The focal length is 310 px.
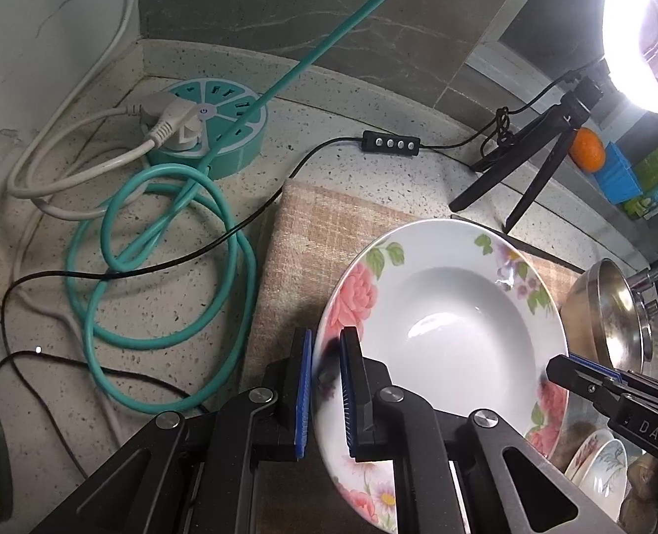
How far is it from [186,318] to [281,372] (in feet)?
0.40

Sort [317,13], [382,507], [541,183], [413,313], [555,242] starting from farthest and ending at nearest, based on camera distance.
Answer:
[555,242] > [541,183] > [317,13] > [413,313] > [382,507]

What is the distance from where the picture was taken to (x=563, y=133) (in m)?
0.20

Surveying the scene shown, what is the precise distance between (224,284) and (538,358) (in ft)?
0.72

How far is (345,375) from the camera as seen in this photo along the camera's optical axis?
9.5cm

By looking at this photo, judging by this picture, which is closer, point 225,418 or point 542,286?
point 225,418

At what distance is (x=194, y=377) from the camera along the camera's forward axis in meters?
0.17

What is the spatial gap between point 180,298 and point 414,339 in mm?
153

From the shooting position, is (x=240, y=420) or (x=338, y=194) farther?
(x=338, y=194)

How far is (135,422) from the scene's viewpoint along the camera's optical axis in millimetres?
147

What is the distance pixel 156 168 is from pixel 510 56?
472 mm

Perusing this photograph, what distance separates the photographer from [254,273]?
188 millimetres

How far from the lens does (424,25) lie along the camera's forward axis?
21.5cm

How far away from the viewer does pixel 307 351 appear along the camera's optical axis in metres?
0.10

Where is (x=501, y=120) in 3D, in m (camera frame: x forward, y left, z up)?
(0.259, -0.185, 0.155)

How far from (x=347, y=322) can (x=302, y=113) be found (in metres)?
0.26

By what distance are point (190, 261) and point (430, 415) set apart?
189mm

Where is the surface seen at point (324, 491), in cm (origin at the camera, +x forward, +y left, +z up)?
(14.0, 0.2, -12.9)

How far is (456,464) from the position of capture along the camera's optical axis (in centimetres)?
6.6

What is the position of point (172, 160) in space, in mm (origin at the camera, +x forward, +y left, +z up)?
(204, 121, 82)

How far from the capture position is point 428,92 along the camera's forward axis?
28.7 cm

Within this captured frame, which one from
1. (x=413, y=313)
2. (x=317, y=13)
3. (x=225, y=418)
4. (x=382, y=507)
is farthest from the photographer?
(x=317, y=13)

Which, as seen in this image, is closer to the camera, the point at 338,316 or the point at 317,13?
the point at 338,316
